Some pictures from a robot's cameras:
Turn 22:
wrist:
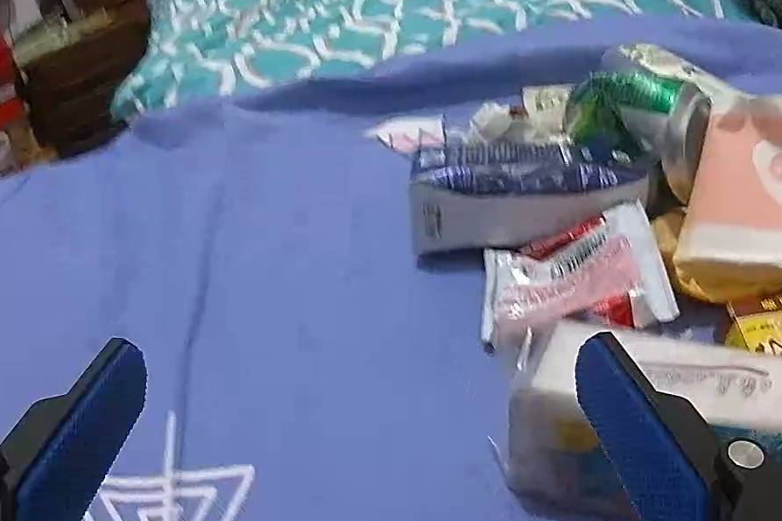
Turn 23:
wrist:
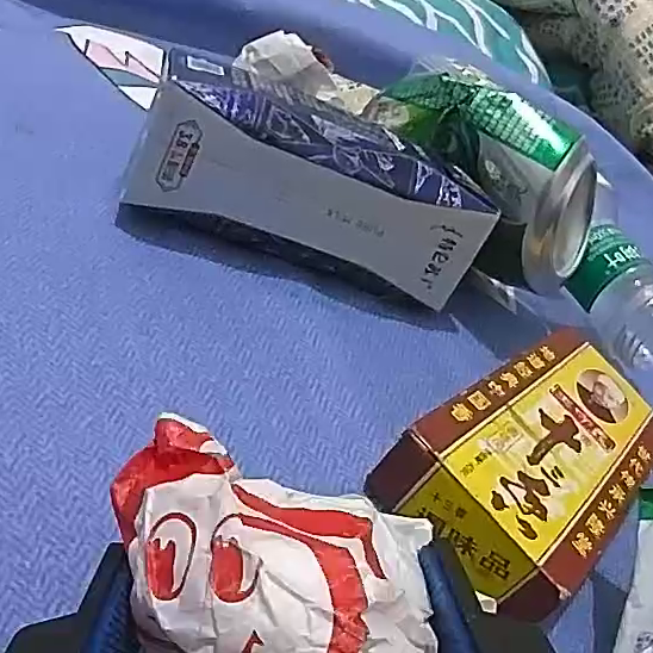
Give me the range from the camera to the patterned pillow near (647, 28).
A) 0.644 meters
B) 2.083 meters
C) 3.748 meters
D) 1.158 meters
A)

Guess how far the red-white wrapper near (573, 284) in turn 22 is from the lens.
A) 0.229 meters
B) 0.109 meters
A)

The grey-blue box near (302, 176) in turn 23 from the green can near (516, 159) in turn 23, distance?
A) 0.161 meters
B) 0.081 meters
B)

